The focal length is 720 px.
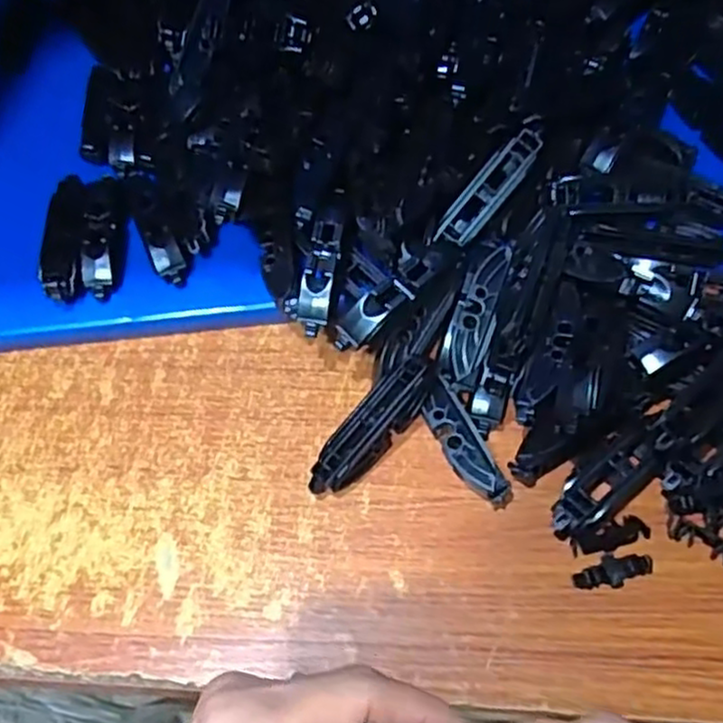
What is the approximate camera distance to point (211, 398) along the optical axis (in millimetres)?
377

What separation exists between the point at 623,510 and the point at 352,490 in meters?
0.127

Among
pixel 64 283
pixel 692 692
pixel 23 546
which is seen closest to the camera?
pixel 692 692

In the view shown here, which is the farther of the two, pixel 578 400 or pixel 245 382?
pixel 245 382

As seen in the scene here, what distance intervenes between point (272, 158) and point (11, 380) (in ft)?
0.602

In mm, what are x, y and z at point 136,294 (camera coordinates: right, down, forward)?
(-122, -37, 392)

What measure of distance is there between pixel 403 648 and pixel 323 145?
9.81 inches

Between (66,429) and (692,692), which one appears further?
(66,429)

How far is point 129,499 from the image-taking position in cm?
34.9

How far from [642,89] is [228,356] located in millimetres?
274

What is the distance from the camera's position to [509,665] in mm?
303

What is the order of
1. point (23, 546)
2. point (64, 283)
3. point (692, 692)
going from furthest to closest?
point (64, 283), point (23, 546), point (692, 692)

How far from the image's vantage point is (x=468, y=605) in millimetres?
317

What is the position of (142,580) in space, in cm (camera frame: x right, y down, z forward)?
(-10.0, 10.0, 32.8)

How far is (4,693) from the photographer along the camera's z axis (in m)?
0.468

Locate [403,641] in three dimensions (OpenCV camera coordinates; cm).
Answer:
(1.8, 12.1, 31.1)

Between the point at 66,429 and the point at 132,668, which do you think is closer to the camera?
the point at 132,668

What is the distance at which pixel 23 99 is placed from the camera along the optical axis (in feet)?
1.589

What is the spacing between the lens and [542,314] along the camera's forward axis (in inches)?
13.54

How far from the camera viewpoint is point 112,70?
466 mm

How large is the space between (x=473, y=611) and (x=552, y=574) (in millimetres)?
40

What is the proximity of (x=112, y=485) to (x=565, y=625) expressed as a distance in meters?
0.220

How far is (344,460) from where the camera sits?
33.7cm
